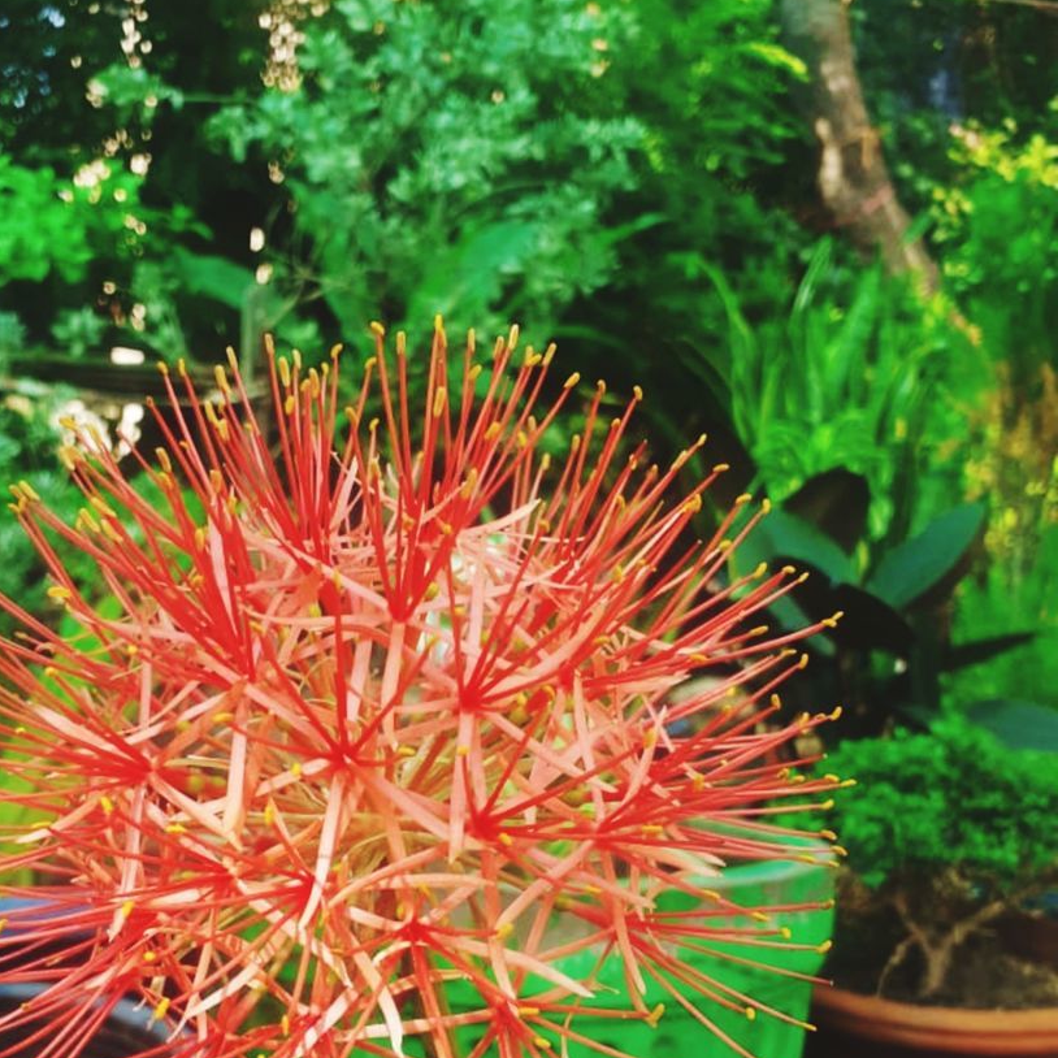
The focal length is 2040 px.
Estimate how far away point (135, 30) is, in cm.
126.2
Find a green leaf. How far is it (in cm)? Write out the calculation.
Position in the image: (927, 556)
Opposite edges: (880, 597), (981, 508)
Span in the image = √((981 - 880)² + (597 - 508)²) = 135 px
True span ≈ 7.3 cm
Distance from the camera = focal length · true span / span in the image = 2040 · 7.3 / 135 = 110.3 cm
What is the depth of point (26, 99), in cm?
122.0
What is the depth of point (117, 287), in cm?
128.0
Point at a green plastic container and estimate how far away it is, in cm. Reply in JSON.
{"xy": [676, 1041], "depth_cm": 89.5}
